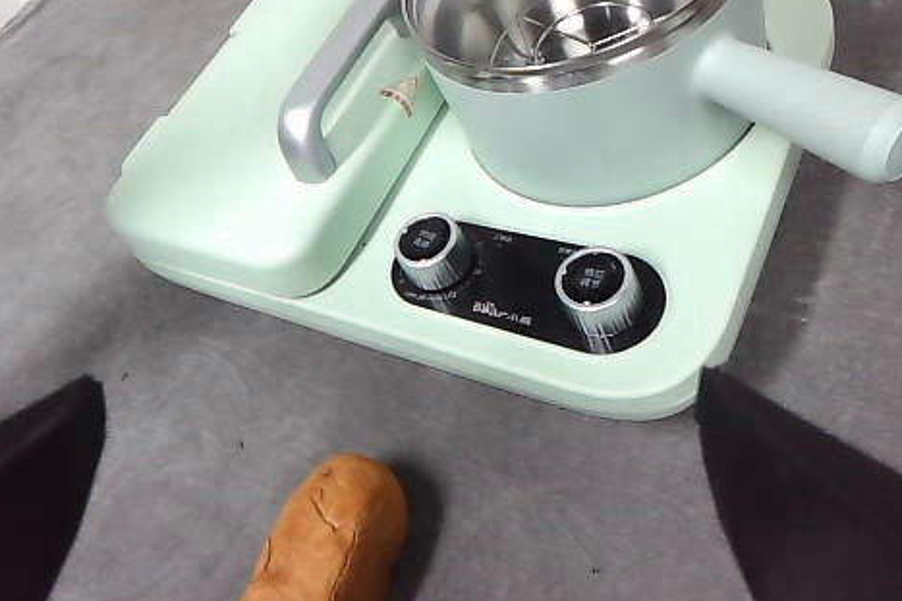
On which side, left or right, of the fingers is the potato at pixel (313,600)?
left
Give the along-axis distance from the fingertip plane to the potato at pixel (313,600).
164 mm
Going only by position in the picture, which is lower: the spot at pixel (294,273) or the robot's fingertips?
the robot's fingertips
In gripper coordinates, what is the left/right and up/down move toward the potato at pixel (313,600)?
left 35 mm; down 207 mm
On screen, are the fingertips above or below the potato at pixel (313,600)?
above
